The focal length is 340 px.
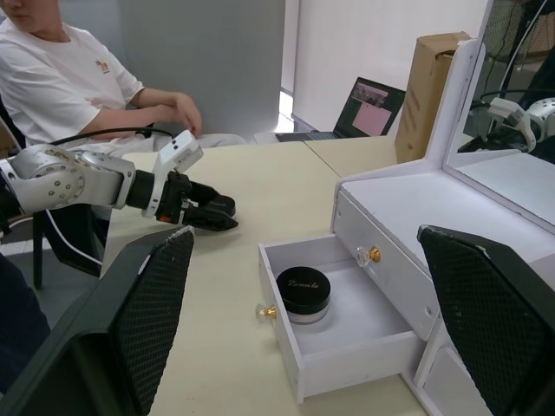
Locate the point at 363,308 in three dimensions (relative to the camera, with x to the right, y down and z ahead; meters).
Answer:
(0.087, 0.106, 0.346)

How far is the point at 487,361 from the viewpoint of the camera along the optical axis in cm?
7.3

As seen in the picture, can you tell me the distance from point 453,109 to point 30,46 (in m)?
1.09

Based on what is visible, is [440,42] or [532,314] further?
[440,42]

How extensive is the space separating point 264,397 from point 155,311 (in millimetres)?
244

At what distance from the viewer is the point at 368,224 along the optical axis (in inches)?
12.04

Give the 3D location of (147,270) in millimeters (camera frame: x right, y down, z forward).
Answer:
(-27, 14, 71)

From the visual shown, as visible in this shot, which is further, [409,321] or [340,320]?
[340,320]

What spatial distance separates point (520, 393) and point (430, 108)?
51.6 centimetres

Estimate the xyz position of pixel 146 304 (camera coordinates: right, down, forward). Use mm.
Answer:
(-27, 20, 69)

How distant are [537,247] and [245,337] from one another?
25.4 cm

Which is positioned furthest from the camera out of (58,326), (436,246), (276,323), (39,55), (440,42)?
(39,55)

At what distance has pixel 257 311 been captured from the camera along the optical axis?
34.8cm

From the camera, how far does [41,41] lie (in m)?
0.96

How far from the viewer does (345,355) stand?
0.852 feet

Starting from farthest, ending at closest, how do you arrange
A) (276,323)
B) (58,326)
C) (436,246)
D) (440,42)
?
1. (440,42)
2. (276,323)
3. (436,246)
4. (58,326)

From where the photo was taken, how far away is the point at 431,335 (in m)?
0.25

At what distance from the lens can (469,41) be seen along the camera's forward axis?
1.048 feet

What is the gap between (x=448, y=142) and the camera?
371mm

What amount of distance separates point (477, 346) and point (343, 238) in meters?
0.28

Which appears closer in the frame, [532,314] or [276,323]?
[532,314]

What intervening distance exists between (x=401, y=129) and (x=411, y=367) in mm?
540

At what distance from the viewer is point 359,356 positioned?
26.5 cm
